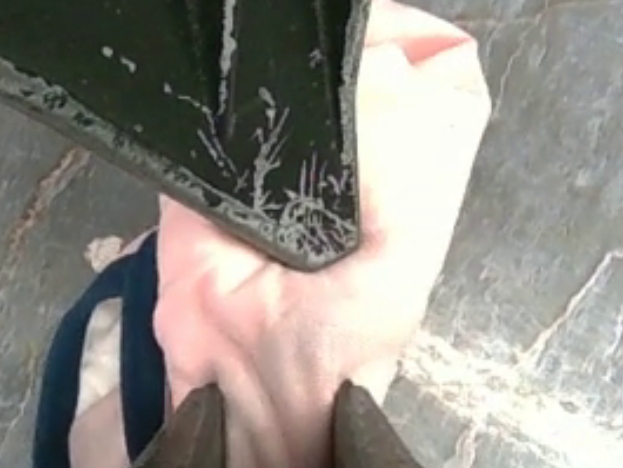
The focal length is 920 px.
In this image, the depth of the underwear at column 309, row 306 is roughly 5.6 inches.
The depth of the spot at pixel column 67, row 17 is 3.8 inches.
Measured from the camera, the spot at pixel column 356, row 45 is 5.1 inches away.
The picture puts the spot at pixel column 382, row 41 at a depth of 6.3 inches.
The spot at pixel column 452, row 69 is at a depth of 6.3 inches.
